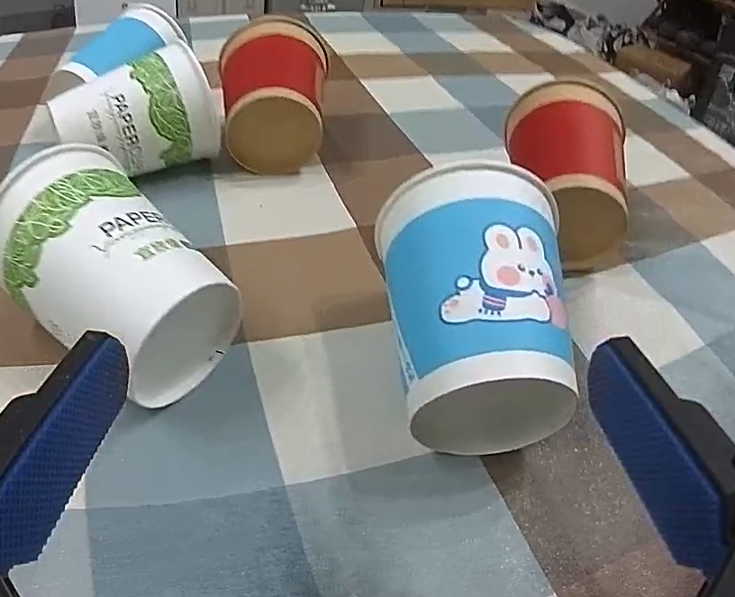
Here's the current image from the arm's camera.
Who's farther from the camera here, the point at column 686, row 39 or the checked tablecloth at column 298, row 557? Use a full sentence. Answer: As for the point at column 686, row 39 and the checked tablecloth at column 298, row 557, the farther away is the point at column 686, row 39.
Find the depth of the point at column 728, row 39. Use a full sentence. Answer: The point at column 728, row 39 has a depth from the camera of 1480 mm.
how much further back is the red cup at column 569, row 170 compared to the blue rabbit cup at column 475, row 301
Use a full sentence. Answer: Along the optical axis, the red cup at column 569, row 170 lies beyond the blue rabbit cup at column 475, row 301 by 90 mm.
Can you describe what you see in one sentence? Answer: I see several paper cups in blue, red, and white with green designs on a checked cloth, with my two blue and black gripper fingers in the foreground.
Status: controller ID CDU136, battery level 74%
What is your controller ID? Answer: My controller ID is CDU136.
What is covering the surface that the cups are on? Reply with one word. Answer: Tablecloth
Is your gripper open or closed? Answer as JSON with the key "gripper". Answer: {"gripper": "open"}
